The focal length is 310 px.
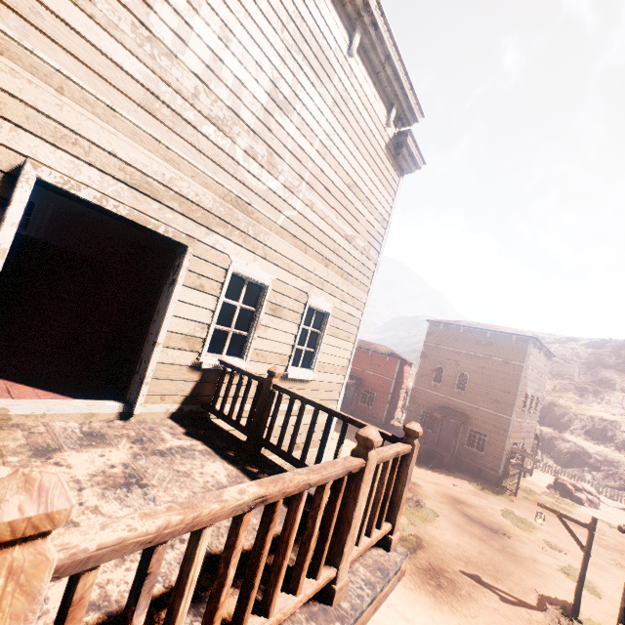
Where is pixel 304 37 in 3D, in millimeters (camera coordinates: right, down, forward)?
(-135, -4460, 5070)

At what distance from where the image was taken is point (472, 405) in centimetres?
2455

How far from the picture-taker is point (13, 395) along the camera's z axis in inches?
135

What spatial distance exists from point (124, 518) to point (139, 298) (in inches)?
184

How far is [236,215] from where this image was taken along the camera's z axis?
4.65 m

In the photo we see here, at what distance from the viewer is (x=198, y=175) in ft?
13.5

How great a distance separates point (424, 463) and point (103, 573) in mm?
24645

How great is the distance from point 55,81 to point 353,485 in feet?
14.2

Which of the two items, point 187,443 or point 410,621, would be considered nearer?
point 187,443

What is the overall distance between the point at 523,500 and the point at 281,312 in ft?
81.2

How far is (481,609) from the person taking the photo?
31.6ft

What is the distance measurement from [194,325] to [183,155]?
2211 mm

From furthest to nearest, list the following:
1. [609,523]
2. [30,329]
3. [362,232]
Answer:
[609,523] > [362,232] > [30,329]

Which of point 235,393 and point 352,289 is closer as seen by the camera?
point 235,393

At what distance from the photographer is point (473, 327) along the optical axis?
25812mm

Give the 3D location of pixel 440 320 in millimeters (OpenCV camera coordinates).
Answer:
(11654, 753, 28359)

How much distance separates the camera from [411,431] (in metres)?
2.93

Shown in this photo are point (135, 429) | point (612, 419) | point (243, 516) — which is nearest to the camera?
point (243, 516)

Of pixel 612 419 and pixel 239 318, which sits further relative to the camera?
pixel 612 419

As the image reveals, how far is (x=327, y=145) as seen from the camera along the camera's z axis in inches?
235

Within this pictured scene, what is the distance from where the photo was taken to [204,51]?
3891 millimetres

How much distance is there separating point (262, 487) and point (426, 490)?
20.2 m

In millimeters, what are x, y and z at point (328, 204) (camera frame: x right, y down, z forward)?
(326, -2184, 6324)
